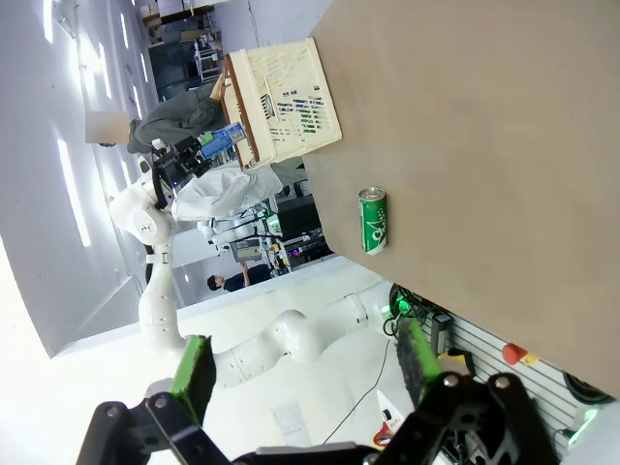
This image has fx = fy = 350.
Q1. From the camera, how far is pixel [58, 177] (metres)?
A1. Approximately 2.657 m

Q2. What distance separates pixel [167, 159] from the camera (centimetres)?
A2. Approximately 85.5 cm

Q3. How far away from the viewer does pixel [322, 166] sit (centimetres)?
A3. Approximately 98.2 cm

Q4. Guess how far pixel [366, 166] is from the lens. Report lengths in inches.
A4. Approximately 27.8 in

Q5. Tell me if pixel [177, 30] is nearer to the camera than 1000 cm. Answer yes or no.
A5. Yes

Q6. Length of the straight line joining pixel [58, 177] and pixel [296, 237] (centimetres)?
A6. Approximately 248.9 cm

